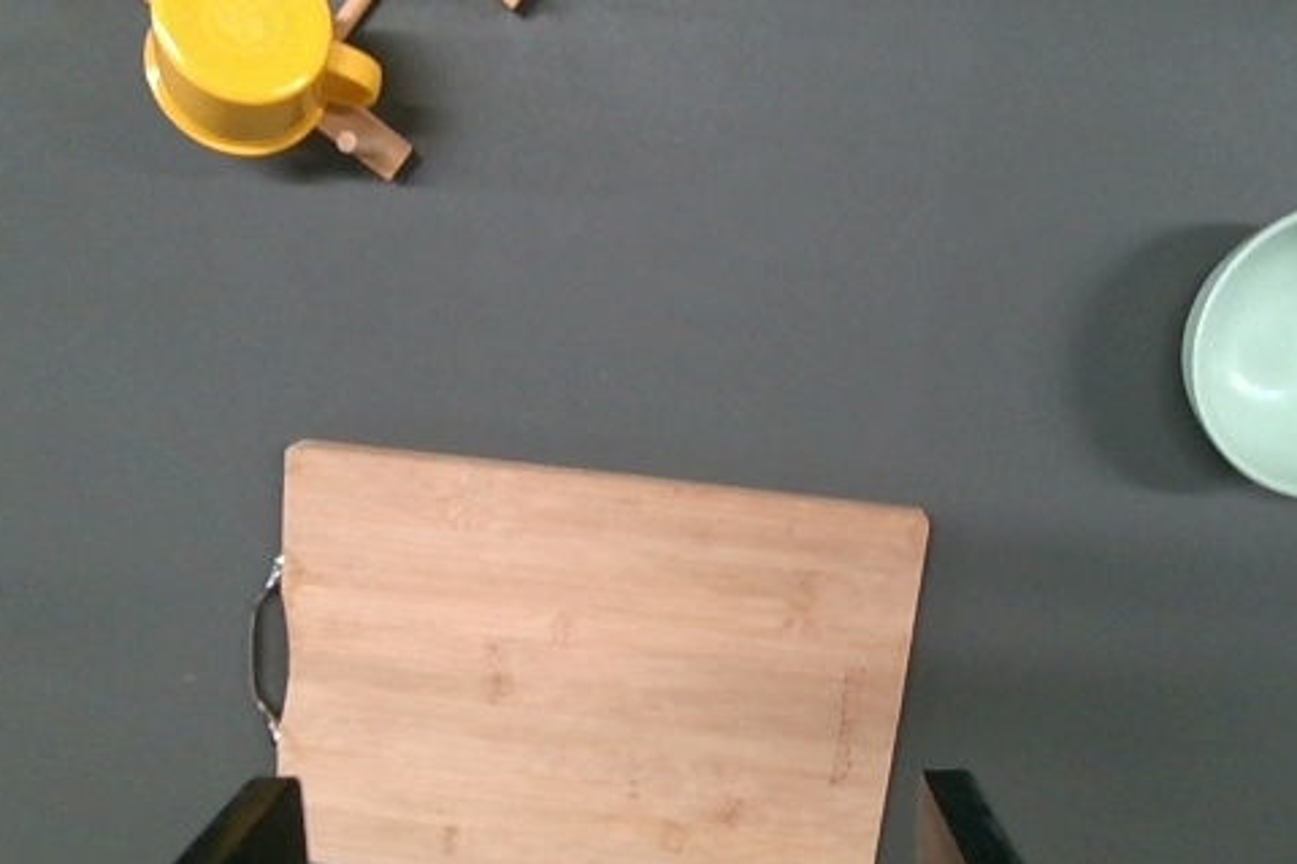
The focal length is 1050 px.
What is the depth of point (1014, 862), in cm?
12.2
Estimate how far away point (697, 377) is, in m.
0.531
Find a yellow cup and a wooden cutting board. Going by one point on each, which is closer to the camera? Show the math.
Yellow cup: at (250, 60), depth ≈ 40.8 cm
Wooden cutting board: at (616, 689), depth ≈ 55.4 cm
Depths: 40.8 < 55.4
Closer to the camera: yellow cup
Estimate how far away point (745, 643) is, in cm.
54.5
